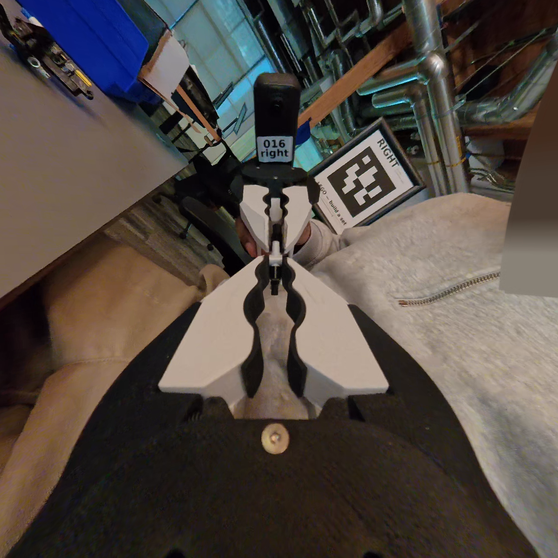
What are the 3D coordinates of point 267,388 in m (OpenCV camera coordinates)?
(-0.009, 0.083, 0.178)

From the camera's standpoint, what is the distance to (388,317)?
21.8cm

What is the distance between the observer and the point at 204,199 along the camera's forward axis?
213.0 cm

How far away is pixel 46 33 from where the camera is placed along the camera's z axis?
22.8 cm

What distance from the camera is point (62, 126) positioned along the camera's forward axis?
21.1 cm

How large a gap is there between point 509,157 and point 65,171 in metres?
3.736

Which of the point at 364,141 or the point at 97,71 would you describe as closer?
the point at 97,71

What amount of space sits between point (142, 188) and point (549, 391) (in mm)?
387

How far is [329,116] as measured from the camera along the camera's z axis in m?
4.312

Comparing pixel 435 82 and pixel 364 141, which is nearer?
pixel 364 141

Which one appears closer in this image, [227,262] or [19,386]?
[19,386]

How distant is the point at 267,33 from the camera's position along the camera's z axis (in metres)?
4.282

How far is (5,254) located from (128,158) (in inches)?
9.32

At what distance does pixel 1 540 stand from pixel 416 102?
3176 millimetres

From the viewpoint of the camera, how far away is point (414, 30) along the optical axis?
6.680 feet

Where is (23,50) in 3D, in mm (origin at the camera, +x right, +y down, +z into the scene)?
(-230, -207, 212)

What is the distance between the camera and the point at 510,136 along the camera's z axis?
2.194 m

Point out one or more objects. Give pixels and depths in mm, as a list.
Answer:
- framed marker sign (362, 181): 724 mm
- white connector (274, 259): 139 mm
- blue bin (90, 39): 333 mm
